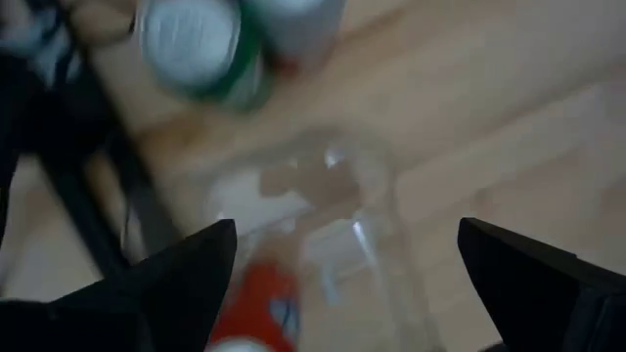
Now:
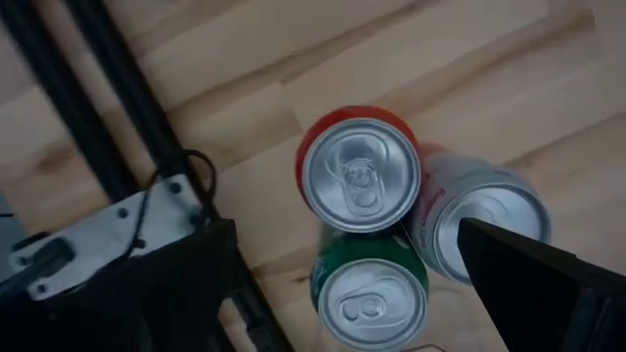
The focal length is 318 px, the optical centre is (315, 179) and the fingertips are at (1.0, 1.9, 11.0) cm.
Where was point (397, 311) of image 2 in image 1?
[211, 47]
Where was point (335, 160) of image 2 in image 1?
out of view
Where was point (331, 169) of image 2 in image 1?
out of view
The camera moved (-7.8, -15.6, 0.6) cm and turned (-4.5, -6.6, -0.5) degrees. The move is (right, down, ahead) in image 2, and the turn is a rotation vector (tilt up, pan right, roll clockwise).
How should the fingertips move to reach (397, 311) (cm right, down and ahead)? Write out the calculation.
In image 1: (211, 47)
Lens distortion: small
With the camera's turn undone = (211, 47) rotated by (4.5, 6.6, 0.5) degrees = (249, 21)
Shift in y = 21 - 311 = -290 px
Pixels from centre = 21 - 179 = -158 px
Depth = (focal length * move down - pixels from centre * move ahead) / shift = (318 * (-15.6) - (-158) * 0.6) / (-290) = (-4960.8 - (-94.8)) / (-290) = -4866 / (-290) = 16.8 cm
Right of the camera = (x - centre x) * depth / focal length = (397 - 315) * 16.8 / 318 = 4.3 cm
Down from the camera = (y - centre y) * depth / focal length = (311 - 179) * 16.8 / 318 = 7.0 cm
From the fingertips = (right, down, depth) - fingertips = (4.3, 7.0, 16.8) - (1.0, 1.9, 11.0) = (3.3, 5.1, 5.8) cm
Between the fingers? no
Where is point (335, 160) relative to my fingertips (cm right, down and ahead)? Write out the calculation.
In image 1: out of view, so can't triangulate
Estimated depth ≈ 15.2 cm
Right of the camera = (x - centre x) * depth / focal length = (335 - 315) * 15.2 / 318 = 1.0 cm
Down from the camera = (y - centre y) * depth / focal length = (160 - 179) * 15.2 / 318 = -0.9 cm
From the fingertips = (right, down, depth) - fingertips = (1.0, -0.9, 15.2) - (1.0, 1.9, 11.0) = (0.0, -2.8, 4.2) cm
Between the fingers? no
